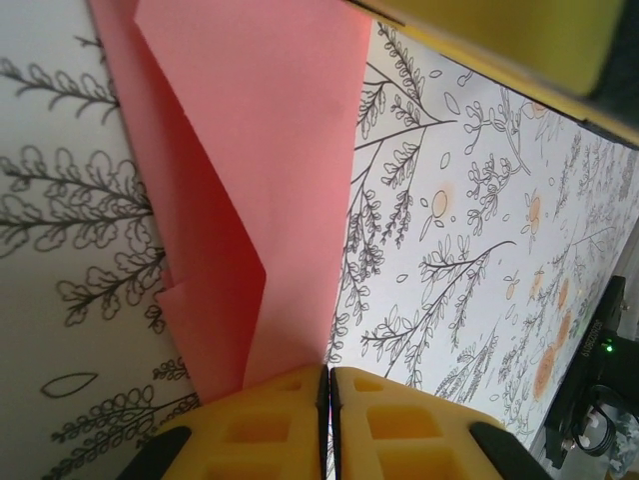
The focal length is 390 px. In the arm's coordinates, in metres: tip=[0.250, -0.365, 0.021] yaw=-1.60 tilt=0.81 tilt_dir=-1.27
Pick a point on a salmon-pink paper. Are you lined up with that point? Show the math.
Salmon-pink paper: at (262, 170)
Where the gripper would land, going straight down: (313, 374)
Offset right in the picture ≈ -0.015 m
Offset up in the picture ≈ 0.051 m
Picture right, in the arm's axes = (cos(yaw), sin(yaw)) = (cos(-1.60), sin(-1.60)) = (-0.029, -1.000)
Picture up, in the arm's axes = (-sin(yaw), cos(yaw)) = (1.000, -0.029)
Move = offset right · picture right + offset up · picture up = -0.015 · (-0.029, -1.000) + 0.051 · (1.000, -0.029) = (0.051, 0.014) m
Goal = tip + move = (0.250, -0.365) + (0.051, 0.014) = (0.301, -0.351) m
Length of the move = √(0.051² + 0.014²) = 0.053 m
Lined up (within 0.02 m)? 0.053 ≥ 0.02, so no
